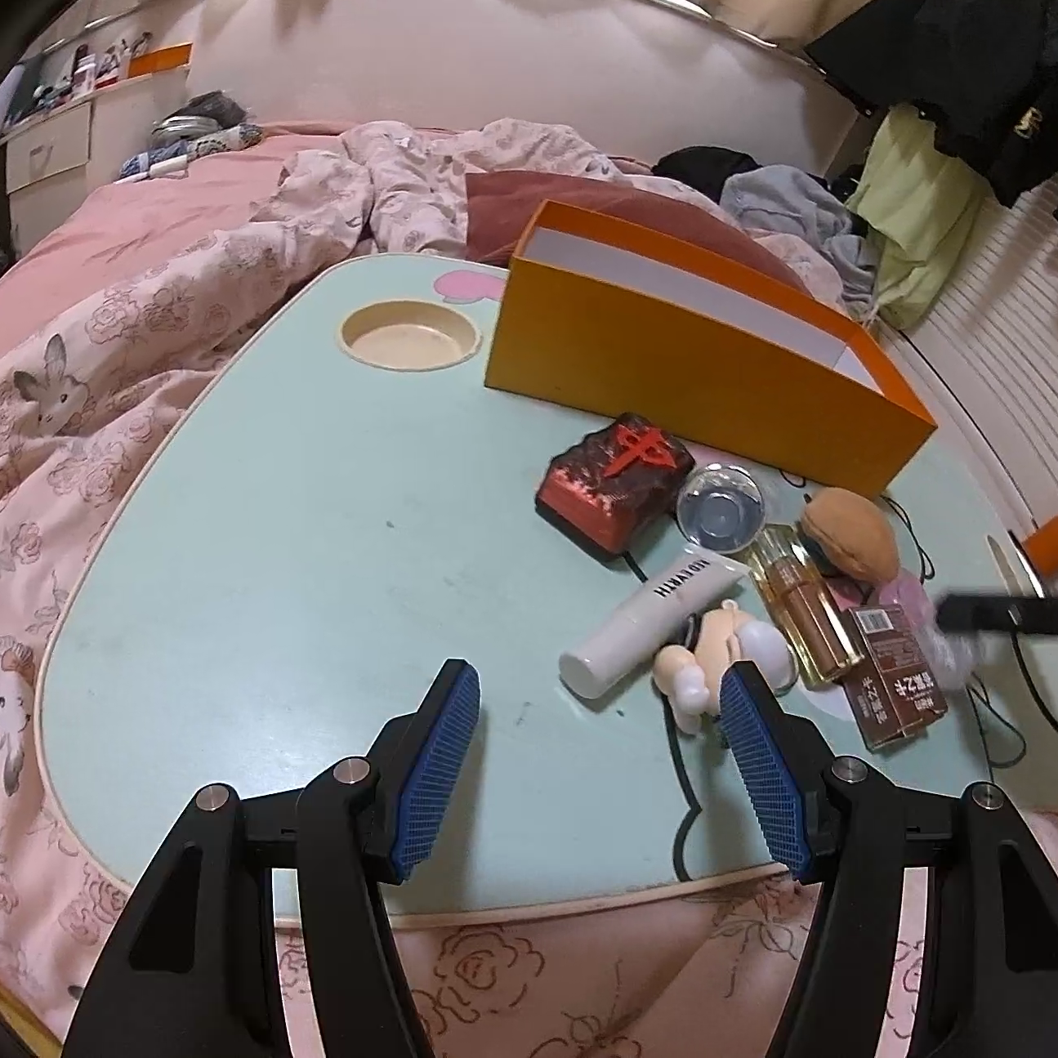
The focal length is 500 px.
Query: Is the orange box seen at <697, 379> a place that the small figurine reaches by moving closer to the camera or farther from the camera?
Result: farther
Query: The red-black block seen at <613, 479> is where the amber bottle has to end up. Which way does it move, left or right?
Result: left
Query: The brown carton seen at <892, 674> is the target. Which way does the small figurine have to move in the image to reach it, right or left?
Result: right
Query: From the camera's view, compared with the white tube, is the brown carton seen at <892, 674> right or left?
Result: right
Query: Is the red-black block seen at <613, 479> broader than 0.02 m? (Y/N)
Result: Y
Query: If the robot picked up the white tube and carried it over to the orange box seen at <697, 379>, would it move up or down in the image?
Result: up
